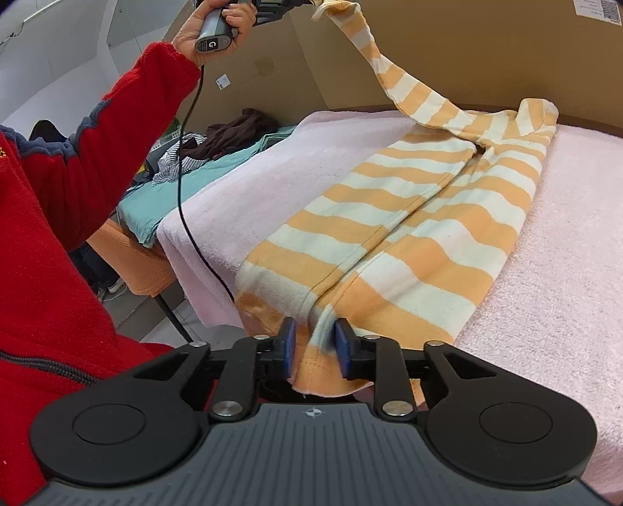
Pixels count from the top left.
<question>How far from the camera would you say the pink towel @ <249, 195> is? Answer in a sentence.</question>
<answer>The depth of the pink towel @ <249, 195> is 404 millimeters.</answer>
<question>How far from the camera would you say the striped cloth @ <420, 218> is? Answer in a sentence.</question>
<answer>The depth of the striped cloth @ <420, 218> is 224 millimeters.</answer>
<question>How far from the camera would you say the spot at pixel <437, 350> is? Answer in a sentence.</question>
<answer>The depth of the spot at pixel <437, 350> is 87 millimeters.</answer>
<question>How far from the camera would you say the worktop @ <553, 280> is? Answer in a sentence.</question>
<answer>The depth of the worktop @ <553, 280> is 137 millimeters.</answer>
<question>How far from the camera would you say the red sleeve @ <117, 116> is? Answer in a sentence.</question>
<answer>The depth of the red sleeve @ <117, 116> is 240 millimeters.</answer>
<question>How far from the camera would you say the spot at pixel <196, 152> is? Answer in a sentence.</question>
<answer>The depth of the spot at pixel <196, 152> is 780 millimeters.</answer>
